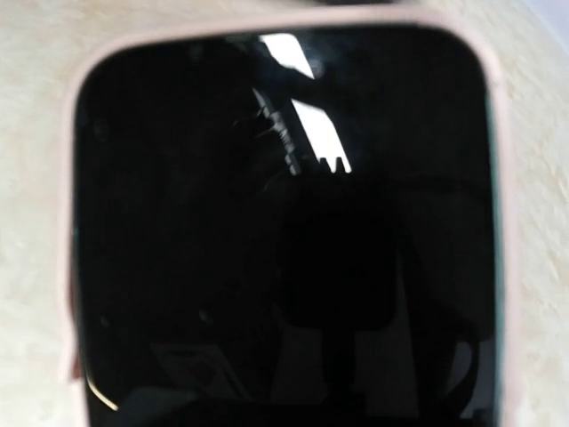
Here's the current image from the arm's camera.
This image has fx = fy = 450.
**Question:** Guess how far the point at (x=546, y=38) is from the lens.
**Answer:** 52.6 cm

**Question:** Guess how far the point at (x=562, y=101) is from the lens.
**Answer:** 44.8 cm

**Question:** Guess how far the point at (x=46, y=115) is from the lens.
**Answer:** 24.9 cm

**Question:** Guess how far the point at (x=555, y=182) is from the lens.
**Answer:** 36.5 cm

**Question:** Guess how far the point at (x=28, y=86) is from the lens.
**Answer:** 25.5 cm

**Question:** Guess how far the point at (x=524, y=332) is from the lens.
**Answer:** 27.2 cm

